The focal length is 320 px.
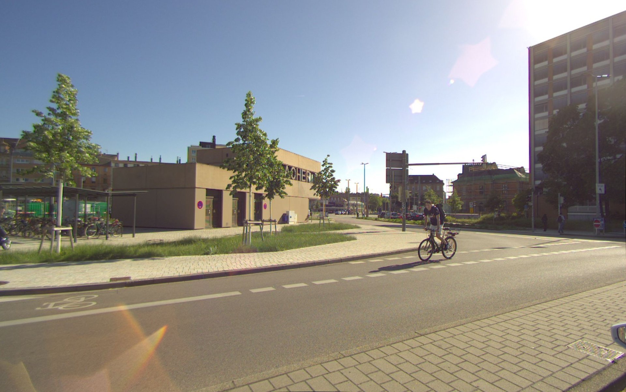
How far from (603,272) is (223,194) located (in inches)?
897

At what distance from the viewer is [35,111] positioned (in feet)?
33.9

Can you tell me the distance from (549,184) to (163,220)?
4438cm

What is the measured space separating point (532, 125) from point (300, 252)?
8146 centimetres

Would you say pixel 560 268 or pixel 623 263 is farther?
pixel 623 263

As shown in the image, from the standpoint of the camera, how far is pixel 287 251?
33.9 feet

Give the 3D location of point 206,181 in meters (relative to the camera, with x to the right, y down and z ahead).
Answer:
(-8.00, -1.21, 23.56)

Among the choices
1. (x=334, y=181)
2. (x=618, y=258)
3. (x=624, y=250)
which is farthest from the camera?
(x=334, y=181)

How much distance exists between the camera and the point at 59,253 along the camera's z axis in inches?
389

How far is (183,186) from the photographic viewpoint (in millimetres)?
22909

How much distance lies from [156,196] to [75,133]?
14058 mm

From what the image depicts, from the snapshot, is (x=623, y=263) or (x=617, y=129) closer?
(x=623, y=263)

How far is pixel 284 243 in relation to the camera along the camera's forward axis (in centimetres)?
1230

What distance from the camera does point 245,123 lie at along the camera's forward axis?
1262 cm

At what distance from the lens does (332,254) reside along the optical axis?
9694 mm

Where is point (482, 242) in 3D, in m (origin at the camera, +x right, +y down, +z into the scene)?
(7.62, 1.92, 14.69)

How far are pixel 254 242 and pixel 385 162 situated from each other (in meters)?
16.9

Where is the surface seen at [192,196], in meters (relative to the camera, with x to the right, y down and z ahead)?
(-8.70, -0.10, 22.69)

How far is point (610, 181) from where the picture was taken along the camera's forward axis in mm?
37567

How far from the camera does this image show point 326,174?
25671 millimetres

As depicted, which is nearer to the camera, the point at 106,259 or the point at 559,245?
the point at 106,259

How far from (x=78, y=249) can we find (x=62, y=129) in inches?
158

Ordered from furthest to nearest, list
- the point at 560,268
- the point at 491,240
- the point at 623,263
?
the point at 491,240, the point at 623,263, the point at 560,268
